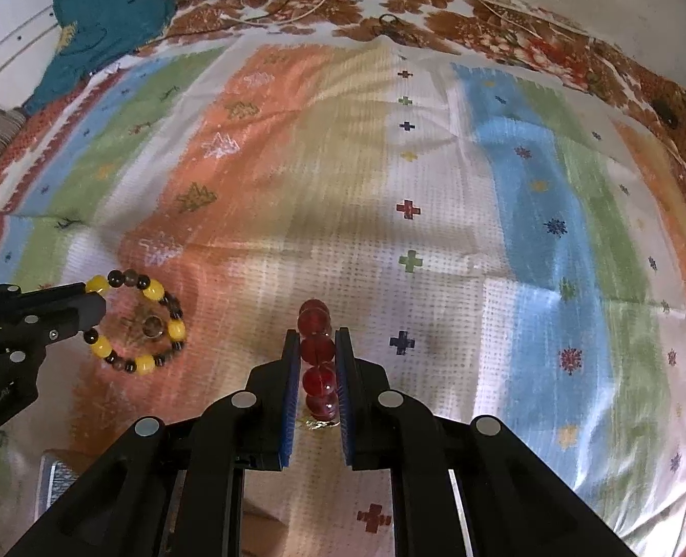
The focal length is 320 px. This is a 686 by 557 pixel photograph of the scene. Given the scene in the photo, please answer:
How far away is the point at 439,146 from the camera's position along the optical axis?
28.5 cm

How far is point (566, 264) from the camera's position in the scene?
222mm

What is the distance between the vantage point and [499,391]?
0.184 metres

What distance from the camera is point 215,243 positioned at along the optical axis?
22.8 centimetres

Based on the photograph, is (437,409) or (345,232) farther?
(345,232)

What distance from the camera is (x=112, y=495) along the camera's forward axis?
42 mm

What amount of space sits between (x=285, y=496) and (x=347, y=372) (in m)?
0.129

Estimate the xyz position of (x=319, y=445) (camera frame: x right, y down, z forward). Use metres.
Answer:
(-0.013, 0.102, 0.173)

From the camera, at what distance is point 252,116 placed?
30.8 cm

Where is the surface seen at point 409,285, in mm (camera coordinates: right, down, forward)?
(45, 5, 214)

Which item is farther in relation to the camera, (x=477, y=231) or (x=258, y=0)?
(x=258, y=0)

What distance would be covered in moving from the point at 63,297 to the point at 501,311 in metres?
0.264

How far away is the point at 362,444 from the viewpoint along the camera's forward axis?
0.070 m

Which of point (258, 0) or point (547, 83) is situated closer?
point (547, 83)

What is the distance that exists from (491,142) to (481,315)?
20.9 centimetres

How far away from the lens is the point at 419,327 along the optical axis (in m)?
0.203

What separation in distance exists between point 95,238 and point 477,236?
1.087ft
